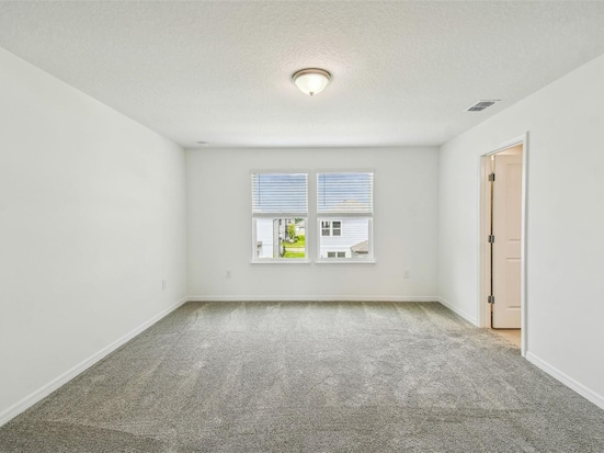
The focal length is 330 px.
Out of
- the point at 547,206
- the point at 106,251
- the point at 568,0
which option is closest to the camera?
the point at 568,0

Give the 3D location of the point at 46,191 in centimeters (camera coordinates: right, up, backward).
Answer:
(-195, 27, -260)

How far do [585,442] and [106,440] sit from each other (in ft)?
9.40

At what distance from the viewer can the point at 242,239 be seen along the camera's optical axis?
5.39 metres

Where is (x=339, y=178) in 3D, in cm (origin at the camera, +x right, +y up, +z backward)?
(61, 78, -538)

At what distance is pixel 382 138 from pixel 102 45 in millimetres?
3483

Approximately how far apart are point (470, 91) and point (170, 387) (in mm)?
3563

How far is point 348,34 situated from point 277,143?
300 centimetres

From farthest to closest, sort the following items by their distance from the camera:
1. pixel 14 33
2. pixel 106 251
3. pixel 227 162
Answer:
pixel 227 162 > pixel 106 251 > pixel 14 33

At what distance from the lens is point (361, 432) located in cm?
207

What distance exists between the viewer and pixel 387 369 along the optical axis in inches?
116

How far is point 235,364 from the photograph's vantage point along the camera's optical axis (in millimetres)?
3070

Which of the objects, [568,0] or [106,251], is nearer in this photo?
[568,0]

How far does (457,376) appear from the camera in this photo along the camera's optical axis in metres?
2.79

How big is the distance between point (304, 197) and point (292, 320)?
6.56 ft

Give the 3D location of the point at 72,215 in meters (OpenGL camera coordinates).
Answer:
(-1.95, 0.09, -2.89)

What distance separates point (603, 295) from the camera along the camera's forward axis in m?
2.28

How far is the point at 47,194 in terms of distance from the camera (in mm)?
2609

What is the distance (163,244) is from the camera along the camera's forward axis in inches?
181

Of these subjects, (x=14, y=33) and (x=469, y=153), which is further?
(x=469, y=153)

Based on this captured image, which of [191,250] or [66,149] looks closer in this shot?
[66,149]

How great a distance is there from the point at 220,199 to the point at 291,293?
6.20 ft

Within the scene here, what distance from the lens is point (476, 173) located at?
13.3 ft
